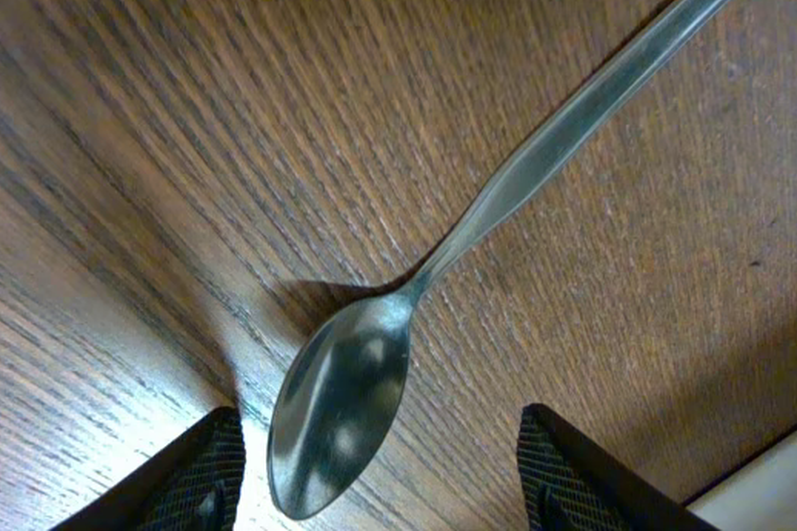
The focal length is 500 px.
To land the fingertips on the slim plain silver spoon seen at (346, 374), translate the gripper 0.6 cm to the left, 1.2 cm up and 0.3 cm forward.
